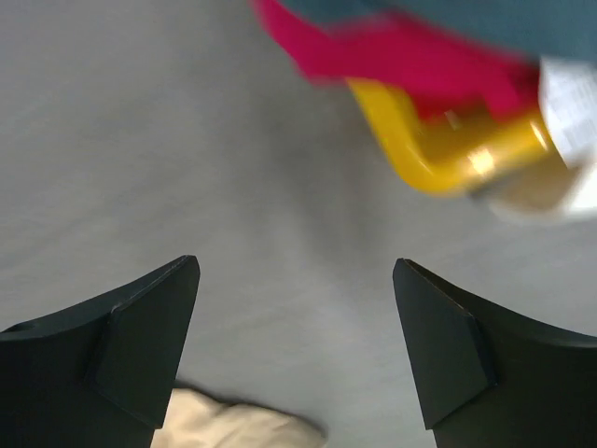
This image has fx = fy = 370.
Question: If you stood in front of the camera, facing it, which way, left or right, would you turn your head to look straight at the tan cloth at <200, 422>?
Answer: right

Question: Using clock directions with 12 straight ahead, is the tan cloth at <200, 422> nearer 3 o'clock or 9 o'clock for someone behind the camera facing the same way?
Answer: 9 o'clock

